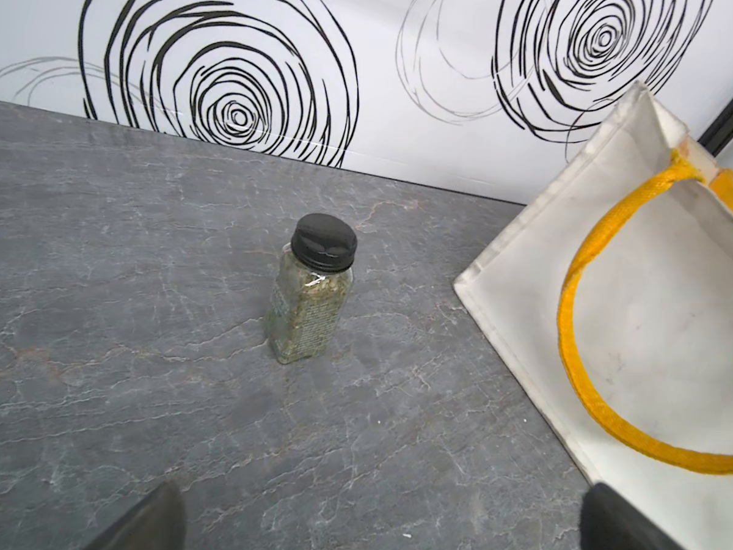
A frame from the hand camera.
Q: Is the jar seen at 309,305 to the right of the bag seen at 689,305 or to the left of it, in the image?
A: Left.
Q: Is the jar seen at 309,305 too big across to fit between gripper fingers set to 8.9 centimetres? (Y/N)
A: N.
